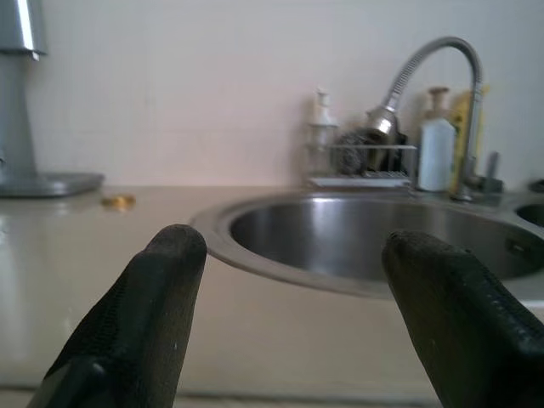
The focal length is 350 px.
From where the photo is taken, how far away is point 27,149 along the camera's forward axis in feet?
2.326

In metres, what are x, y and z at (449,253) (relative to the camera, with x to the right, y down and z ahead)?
(0.040, 0.011, 0.077)

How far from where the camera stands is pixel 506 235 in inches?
16.94

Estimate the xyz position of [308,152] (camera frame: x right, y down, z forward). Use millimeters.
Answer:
(66, -96, 650)

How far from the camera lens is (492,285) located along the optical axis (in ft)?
0.219

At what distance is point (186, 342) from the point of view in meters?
0.090

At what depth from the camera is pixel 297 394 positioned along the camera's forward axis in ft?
0.460

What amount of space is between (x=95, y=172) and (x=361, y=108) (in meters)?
0.584

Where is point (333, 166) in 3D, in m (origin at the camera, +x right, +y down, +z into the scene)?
(0.112, -0.069, 0.641)

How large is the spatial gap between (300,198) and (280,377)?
0.456m

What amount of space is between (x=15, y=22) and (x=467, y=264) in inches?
30.91

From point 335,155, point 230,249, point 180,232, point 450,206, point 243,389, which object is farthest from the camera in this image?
point 335,155

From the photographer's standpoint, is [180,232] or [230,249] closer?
[180,232]

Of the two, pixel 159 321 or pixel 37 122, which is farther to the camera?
pixel 37 122

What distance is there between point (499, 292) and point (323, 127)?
0.597m

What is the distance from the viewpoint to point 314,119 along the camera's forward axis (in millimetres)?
639

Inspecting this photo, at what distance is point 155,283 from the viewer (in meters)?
0.068

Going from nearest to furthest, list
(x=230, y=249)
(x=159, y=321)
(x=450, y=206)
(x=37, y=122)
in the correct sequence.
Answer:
(x=159, y=321) < (x=230, y=249) < (x=450, y=206) < (x=37, y=122)

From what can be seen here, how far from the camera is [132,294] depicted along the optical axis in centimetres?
6.5

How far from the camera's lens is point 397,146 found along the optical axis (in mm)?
616

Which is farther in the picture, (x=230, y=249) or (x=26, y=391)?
(x=230, y=249)

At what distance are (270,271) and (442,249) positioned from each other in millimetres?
190

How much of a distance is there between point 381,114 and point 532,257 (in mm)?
320
